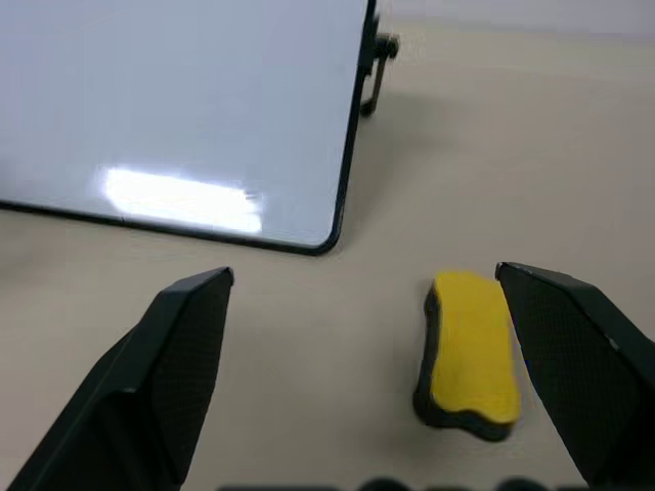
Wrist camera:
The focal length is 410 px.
Query: Which is nearer to us in this shot, the point at [566, 436] or the point at [264, 112]?
Result: The point at [566, 436].
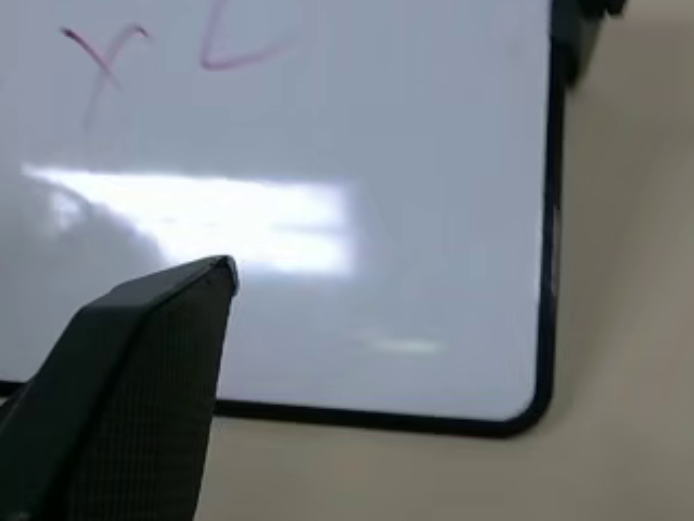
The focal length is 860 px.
Query: Which is nearer to us in this shot, the point at [1, 426] or the point at [5, 148]?
Result: The point at [1, 426].
